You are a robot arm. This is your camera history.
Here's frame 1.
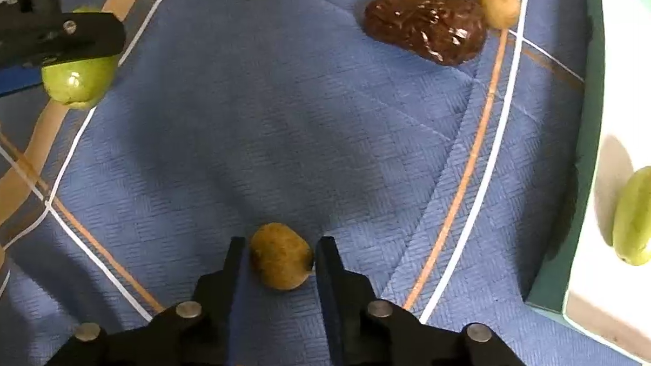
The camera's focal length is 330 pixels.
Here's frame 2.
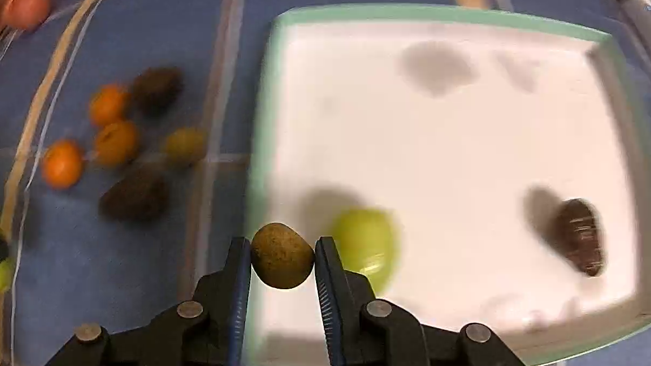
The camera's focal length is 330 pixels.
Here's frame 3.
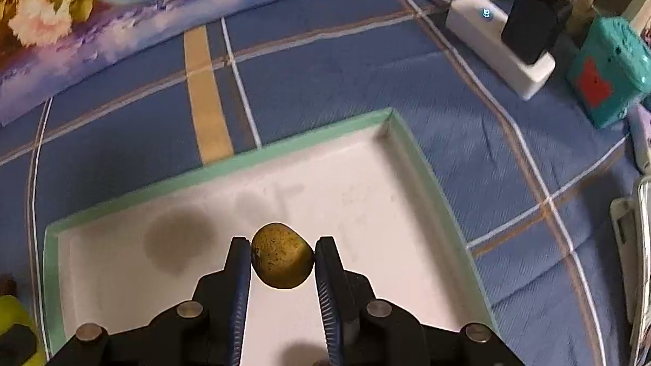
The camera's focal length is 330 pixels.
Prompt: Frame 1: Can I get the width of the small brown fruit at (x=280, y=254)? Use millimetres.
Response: 26 millimeters

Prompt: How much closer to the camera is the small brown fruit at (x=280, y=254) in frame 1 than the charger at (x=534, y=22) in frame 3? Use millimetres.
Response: 74 millimeters

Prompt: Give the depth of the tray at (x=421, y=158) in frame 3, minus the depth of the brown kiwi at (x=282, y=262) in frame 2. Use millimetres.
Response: 89 millimeters

